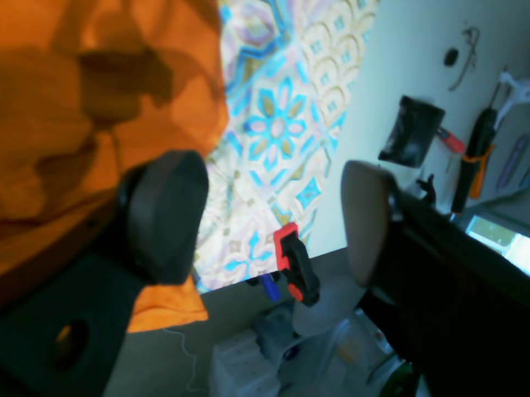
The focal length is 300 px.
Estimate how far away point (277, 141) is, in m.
0.258
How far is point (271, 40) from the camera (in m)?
0.212
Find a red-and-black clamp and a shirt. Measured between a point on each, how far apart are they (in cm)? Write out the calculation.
Red-and-black clamp: pixel (294, 265), depth ≈ 32.0 cm
Shirt: pixel (21, 110), depth ≈ 14.3 cm
Offset in the image plane ≈ 18.7 cm
Depth offset = 32.0 − 14.3 = 17.7 cm
Straight-line distance = √(offset in the image plane² + depth offset²) = √(18.7² + 17.7²) = 25.7 cm
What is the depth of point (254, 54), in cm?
20.8
